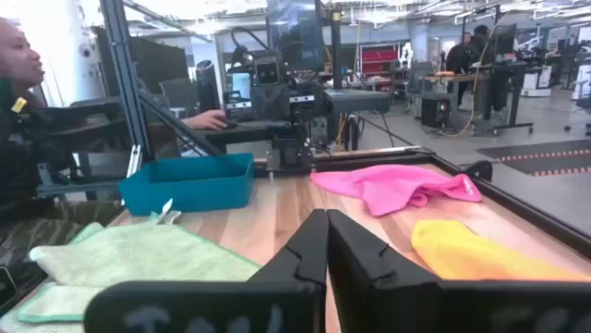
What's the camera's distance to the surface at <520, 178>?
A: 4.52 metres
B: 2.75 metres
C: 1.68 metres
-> B
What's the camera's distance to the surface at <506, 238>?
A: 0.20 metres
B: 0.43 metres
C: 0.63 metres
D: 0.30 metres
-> B
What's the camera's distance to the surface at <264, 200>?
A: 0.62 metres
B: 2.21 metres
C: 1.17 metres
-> A
